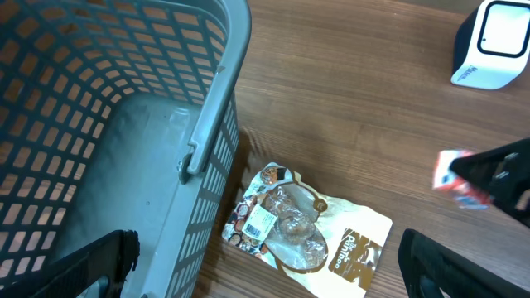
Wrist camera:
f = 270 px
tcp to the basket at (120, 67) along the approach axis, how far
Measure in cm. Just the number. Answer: 35.1
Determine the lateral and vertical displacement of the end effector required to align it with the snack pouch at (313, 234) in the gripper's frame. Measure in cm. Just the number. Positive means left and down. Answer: -7.3, +22.4
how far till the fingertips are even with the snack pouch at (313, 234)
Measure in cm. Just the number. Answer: 24.0
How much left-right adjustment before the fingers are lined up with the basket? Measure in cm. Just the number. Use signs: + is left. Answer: +22.3
